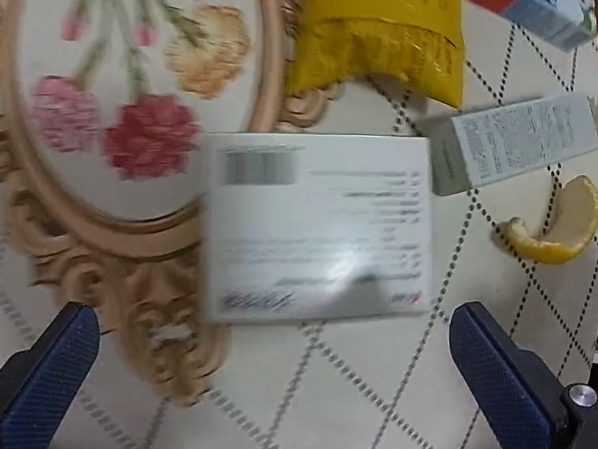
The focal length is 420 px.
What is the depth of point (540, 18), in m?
0.21
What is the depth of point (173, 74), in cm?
20.2
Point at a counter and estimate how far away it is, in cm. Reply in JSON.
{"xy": [338, 411], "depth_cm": 19.0}
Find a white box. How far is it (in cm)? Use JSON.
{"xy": [318, 226], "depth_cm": 14.3}
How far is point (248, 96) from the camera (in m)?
0.20
